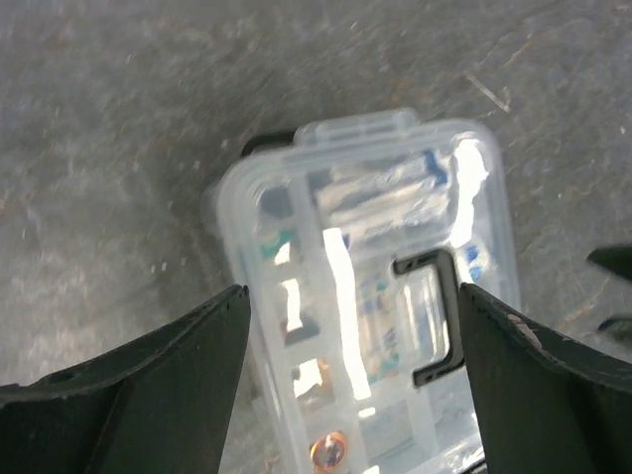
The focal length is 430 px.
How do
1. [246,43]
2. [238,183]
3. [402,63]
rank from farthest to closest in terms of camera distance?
[402,63] > [246,43] > [238,183]

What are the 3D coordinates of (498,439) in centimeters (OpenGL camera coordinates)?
(4.6, -5.1, -10.2)

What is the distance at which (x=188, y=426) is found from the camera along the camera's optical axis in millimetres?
96

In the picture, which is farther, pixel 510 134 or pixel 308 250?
pixel 510 134

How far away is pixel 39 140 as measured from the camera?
0.289 metres

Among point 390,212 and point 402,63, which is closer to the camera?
point 390,212

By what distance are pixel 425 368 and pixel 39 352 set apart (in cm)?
25.0

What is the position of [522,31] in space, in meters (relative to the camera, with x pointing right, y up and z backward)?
(0.218, 0.218, -0.432)

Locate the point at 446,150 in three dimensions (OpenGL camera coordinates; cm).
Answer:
(8.0, 5.3, -25.5)

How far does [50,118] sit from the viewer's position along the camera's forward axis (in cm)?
29.0

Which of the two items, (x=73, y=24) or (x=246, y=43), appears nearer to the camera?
(x=73, y=24)

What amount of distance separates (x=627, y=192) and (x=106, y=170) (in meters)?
0.587

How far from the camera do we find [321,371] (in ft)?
0.755

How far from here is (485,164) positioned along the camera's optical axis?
260 millimetres

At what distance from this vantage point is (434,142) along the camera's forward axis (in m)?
0.250

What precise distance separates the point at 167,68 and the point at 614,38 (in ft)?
1.700

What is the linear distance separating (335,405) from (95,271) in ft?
0.617

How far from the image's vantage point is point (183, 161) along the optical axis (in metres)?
0.321

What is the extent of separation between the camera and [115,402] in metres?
0.069

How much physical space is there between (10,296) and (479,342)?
11.61 inches

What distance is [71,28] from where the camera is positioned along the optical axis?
11.45 inches

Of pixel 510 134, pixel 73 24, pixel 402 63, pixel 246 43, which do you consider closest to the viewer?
pixel 73 24

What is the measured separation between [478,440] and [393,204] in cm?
17.2
